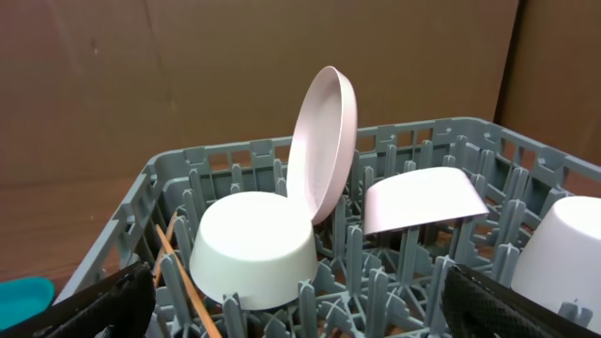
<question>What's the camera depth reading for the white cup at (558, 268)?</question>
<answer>217 millimeters from the camera.</answer>
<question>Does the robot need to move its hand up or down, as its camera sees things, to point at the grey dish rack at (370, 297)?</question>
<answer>Shift down.</answer>
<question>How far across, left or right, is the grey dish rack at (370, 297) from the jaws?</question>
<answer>Something like 54 millimeters right.</answer>
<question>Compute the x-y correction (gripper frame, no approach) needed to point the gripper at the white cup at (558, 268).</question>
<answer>You'd move 187 millimeters right and 85 millimeters down.</answer>
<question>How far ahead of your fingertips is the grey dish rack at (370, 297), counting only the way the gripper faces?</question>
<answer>96 millimeters along the approach axis.</answer>
